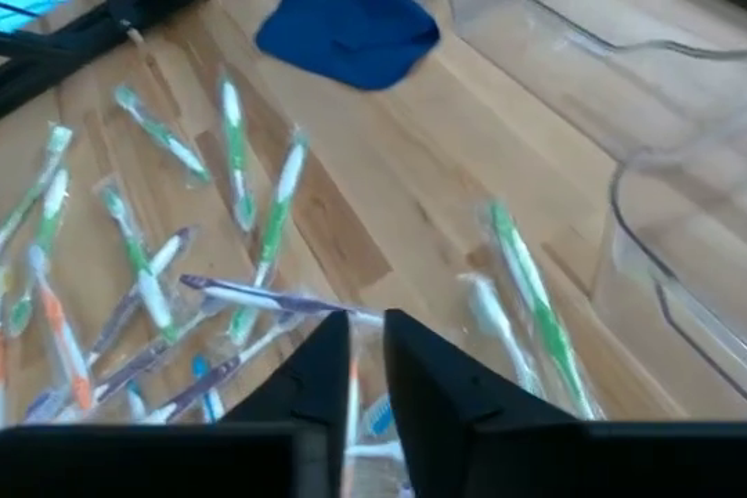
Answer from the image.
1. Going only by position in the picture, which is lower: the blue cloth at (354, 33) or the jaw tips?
the jaw tips
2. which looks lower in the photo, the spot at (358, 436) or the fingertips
the spot at (358, 436)
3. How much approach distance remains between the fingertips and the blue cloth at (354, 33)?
37.4 cm
